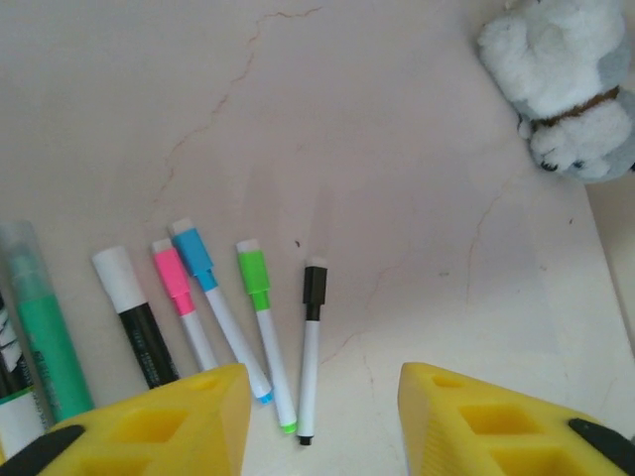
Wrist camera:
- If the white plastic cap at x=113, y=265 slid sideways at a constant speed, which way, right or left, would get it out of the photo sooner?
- Left.
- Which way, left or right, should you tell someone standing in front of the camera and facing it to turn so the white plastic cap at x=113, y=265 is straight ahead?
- Right.
